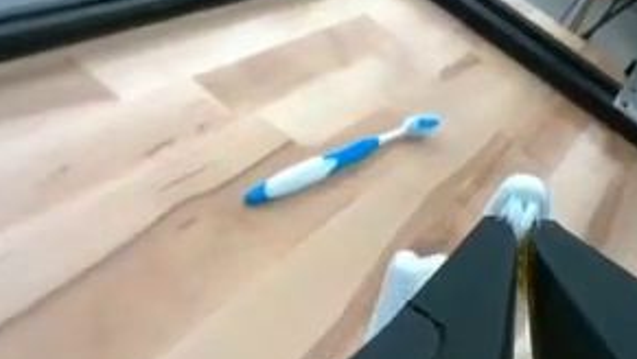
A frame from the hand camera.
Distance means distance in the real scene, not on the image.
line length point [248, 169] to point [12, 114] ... 12 centimetres
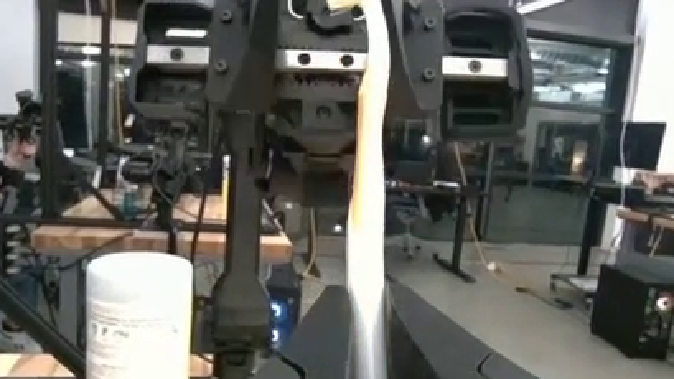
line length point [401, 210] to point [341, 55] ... 525 centimetres
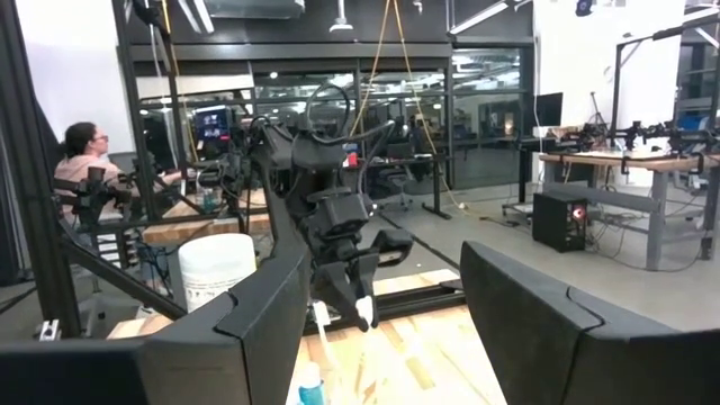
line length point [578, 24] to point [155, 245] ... 540 centimetres
